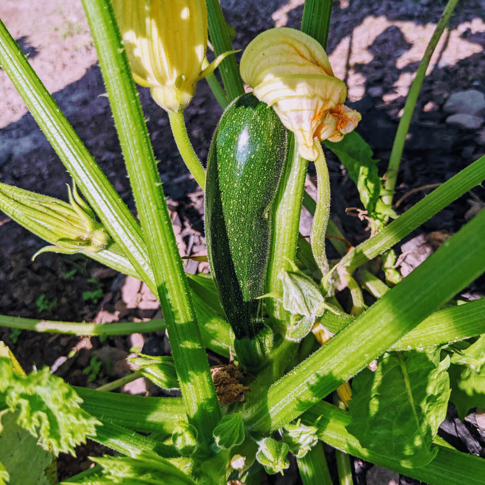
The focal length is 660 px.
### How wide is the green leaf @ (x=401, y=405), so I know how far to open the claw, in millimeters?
66

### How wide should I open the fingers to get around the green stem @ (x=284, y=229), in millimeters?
17

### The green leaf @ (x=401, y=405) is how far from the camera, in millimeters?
413

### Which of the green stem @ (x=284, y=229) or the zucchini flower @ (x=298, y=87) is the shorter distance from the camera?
zucchini flower

